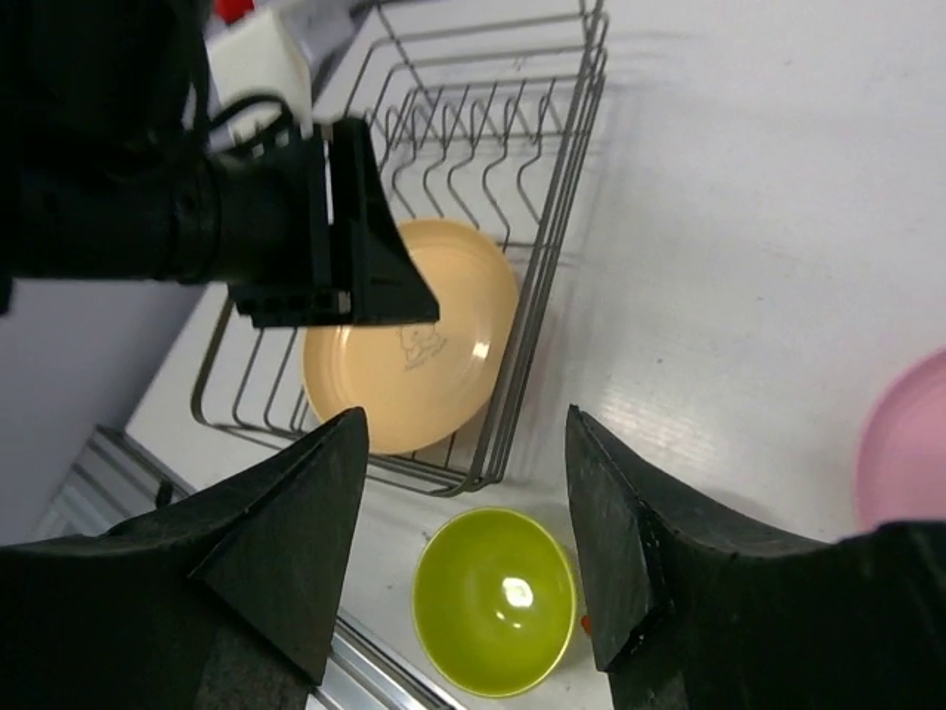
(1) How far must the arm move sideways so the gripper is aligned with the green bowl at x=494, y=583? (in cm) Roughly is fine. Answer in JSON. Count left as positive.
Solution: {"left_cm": -1}
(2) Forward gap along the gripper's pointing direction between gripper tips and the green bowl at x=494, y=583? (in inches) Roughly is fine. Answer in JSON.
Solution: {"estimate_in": 2}
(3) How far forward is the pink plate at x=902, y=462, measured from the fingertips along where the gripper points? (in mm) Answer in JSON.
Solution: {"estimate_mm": 91}
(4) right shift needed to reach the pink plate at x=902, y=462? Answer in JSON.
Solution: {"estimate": true}
